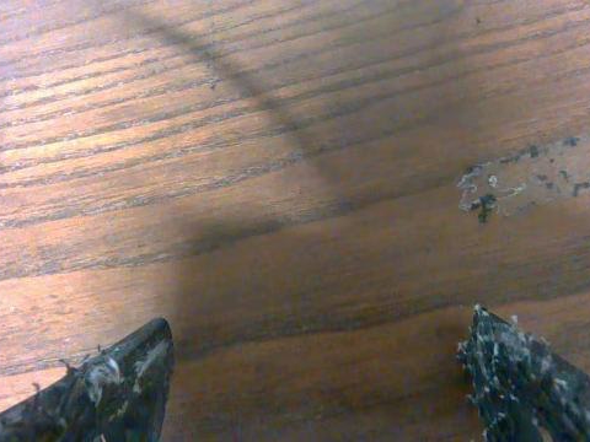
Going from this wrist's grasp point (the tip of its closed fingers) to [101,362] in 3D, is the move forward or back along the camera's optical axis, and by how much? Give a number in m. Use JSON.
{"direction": "back", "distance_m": 0.019}

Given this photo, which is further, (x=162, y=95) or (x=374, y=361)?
(x=162, y=95)

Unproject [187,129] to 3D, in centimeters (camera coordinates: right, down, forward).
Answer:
(-3.0, -2.6, 11.3)

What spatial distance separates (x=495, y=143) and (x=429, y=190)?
0.89 inches

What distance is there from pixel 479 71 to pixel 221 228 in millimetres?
83

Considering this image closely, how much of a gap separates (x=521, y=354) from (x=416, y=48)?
0.276ft

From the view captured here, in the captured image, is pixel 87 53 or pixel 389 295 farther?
pixel 87 53

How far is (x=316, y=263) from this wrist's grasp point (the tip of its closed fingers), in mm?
25

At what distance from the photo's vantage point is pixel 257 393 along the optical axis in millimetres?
96

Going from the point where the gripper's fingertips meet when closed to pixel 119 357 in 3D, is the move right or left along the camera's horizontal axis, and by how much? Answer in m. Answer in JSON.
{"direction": "left", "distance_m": 0.038}

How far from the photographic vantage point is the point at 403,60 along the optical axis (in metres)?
0.111

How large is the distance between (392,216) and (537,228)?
0.120 feet

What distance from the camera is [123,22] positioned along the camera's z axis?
124 millimetres

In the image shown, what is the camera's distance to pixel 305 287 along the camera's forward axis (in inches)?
3.94

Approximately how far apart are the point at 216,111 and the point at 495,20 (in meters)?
0.084

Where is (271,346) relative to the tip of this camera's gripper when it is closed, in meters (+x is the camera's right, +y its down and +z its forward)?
(-0.011, -0.004, 0.003)

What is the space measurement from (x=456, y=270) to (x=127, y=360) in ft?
0.249

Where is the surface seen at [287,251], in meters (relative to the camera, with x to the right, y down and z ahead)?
(-0.002, 0.008, 0.103)

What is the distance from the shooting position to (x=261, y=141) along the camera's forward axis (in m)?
0.110

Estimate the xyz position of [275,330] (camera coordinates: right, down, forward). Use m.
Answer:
(-0.005, 0.027, 0.099)

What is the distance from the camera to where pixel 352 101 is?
0.110m

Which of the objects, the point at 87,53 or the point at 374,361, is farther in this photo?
the point at 87,53

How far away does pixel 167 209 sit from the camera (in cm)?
10.9

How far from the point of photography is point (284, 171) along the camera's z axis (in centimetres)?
10.7

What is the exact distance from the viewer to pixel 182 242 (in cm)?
10.6
